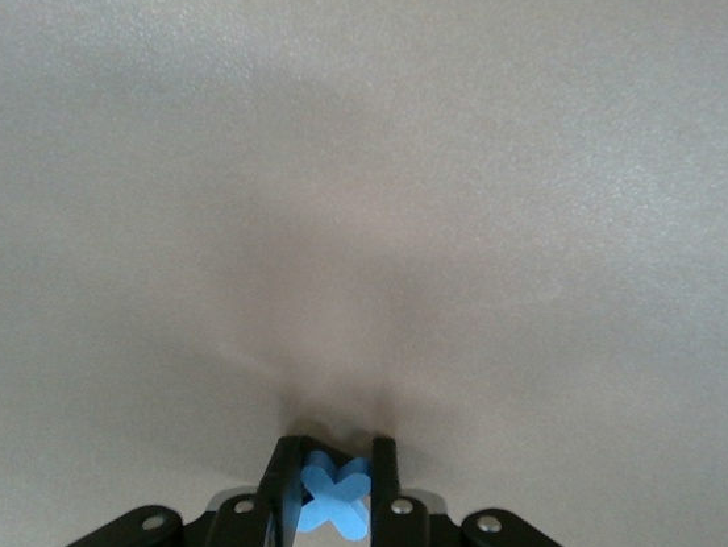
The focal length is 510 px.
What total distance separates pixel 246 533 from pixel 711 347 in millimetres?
132

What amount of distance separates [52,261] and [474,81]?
12.5 centimetres

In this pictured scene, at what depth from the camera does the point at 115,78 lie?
13.3cm

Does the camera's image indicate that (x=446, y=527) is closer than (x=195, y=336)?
Yes

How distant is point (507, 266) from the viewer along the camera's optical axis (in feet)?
0.455

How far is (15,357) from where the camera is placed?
15.1cm

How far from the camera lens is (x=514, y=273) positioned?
0.456ft

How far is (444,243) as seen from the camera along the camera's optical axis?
0.138 metres

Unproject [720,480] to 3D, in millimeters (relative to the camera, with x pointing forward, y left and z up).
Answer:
(150, -108, -63)

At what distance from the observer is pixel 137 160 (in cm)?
13.7

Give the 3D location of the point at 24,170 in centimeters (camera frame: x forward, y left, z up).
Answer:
(13.9, 9.2, 2.8)

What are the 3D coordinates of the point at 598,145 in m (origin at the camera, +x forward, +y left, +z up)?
(0.131, -0.060, 0.033)

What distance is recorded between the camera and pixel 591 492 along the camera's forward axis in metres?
0.153

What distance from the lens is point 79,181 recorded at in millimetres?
139

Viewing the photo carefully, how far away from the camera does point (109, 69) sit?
0.132 metres

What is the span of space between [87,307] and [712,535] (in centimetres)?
20.3

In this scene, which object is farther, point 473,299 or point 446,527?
point 473,299

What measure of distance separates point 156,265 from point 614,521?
15.8 centimetres

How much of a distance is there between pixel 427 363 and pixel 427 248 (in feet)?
0.109

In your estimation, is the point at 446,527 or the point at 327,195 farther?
the point at 327,195

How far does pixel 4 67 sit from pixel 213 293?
3.07 inches
